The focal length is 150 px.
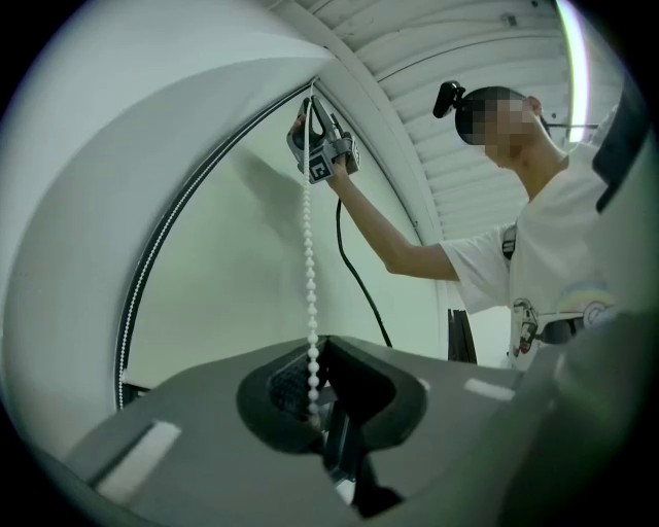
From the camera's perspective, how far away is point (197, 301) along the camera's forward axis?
194mm

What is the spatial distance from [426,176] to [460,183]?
1.340ft

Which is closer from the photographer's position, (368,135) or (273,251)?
(273,251)

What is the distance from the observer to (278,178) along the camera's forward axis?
13.85 inches

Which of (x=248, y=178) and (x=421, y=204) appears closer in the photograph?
(x=248, y=178)

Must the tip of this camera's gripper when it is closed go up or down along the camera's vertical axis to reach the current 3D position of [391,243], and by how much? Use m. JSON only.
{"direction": "up", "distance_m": 0.092}

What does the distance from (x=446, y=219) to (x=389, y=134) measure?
1.519 metres

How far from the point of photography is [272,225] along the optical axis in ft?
1.057

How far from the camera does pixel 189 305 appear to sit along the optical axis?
184 millimetres

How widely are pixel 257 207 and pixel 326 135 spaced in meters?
0.215

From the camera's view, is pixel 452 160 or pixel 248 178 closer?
pixel 248 178

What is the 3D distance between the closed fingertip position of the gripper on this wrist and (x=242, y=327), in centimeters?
21.1

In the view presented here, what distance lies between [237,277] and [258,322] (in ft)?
0.302

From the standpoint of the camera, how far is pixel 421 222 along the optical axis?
1.614 meters

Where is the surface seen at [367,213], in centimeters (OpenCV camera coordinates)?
(8.9, -10.5, 33.1)

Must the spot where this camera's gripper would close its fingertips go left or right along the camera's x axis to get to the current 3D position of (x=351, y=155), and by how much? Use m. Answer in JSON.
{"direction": "right", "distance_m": 0.049}

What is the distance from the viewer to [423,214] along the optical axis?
1.538 m

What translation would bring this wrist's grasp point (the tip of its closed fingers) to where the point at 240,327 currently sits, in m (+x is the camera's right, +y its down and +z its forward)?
(-0.157, 0.063, 0.127)

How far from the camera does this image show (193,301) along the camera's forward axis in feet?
0.620

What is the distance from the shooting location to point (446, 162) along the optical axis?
111.6 cm

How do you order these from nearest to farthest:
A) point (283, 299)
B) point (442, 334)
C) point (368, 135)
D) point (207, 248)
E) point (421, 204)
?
point (207, 248) → point (283, 299) → point (368, 135) → point (421, 204) → point (442, 334)

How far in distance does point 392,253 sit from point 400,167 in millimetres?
1167

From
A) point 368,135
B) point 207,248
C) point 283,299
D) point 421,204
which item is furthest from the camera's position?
point 421,204

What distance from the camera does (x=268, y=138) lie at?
343 mm

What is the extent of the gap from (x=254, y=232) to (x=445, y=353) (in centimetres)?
297.3

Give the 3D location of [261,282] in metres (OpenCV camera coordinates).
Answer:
(-0.126, 0.042, 0.283)

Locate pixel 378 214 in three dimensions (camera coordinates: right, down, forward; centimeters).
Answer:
(11.6, -10.4, 33.2)
